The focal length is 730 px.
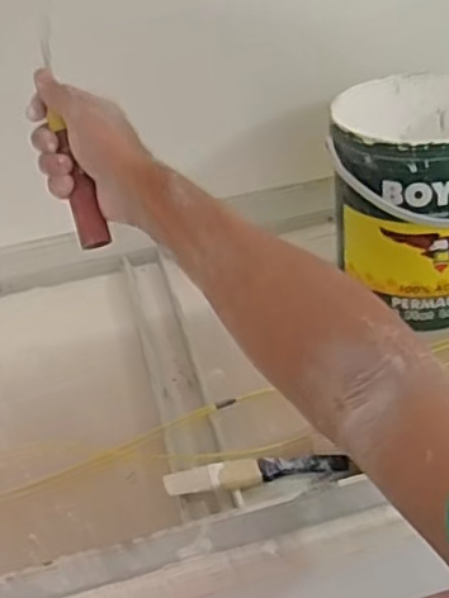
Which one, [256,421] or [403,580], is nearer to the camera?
[403,580]

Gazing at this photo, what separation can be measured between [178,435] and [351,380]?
0.845 ft

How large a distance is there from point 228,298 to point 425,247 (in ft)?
0.853

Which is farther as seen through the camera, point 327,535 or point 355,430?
point 327,535

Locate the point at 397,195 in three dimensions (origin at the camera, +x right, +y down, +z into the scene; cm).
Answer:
(15.2, -8.9, 64.6)

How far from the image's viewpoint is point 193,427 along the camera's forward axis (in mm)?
640

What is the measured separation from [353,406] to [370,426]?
0.025 m

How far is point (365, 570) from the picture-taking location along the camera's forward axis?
445mm

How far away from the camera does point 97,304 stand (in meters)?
0.828

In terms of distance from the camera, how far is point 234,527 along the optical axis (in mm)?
477

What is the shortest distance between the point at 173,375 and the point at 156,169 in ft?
0.768

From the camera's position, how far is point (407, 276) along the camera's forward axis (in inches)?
27.32

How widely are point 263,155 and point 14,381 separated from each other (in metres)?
0.399

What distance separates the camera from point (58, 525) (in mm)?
584

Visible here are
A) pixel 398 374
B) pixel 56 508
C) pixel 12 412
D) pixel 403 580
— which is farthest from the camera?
pixel 12 412

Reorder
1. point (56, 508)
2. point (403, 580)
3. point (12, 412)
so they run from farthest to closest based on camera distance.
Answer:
point (12, 412) → point (56, 508) → point (403, 580)

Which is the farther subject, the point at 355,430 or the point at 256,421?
the point at 256,421

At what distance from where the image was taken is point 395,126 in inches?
30.26

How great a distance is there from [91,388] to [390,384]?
1.272 feet

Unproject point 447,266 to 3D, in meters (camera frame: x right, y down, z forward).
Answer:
(0.210, -0.029, 0.685)

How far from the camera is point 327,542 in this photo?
0.463 metres

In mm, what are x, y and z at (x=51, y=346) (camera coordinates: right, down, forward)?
(-184, 52, 784)

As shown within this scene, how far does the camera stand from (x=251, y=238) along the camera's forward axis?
48.6 cm
